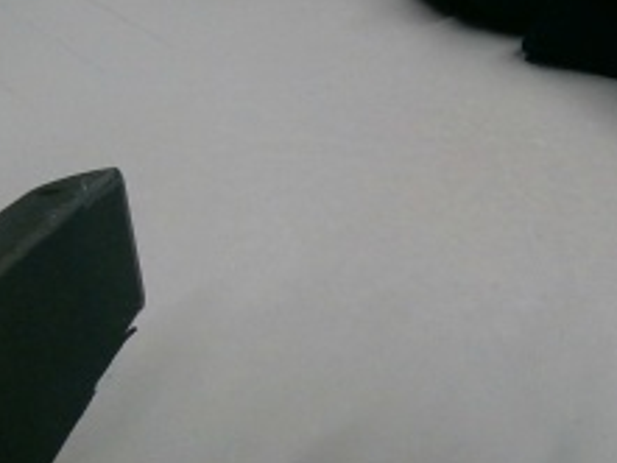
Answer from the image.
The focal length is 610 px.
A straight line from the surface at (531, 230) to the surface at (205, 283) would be 98 mm long.
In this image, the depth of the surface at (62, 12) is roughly 266 mm.
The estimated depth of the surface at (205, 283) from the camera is 160 mm.
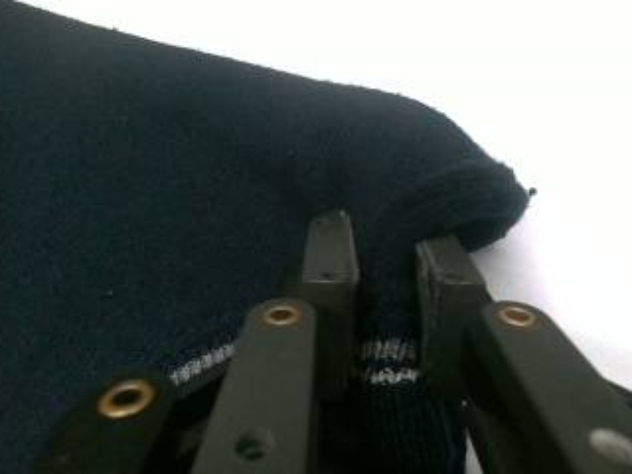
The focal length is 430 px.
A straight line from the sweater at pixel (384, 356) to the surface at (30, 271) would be 93 mm long.
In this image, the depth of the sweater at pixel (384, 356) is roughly 84 mm.
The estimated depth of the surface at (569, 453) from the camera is 44 mm.
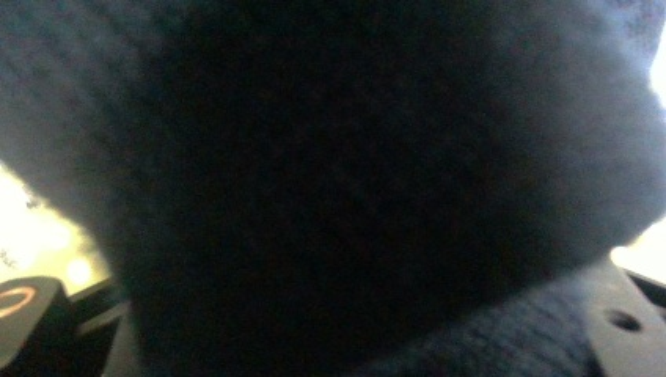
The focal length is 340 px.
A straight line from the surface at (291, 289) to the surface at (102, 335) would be 37 mm long.
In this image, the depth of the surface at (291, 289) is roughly 51 mm.
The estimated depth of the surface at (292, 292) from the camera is 51 mm.
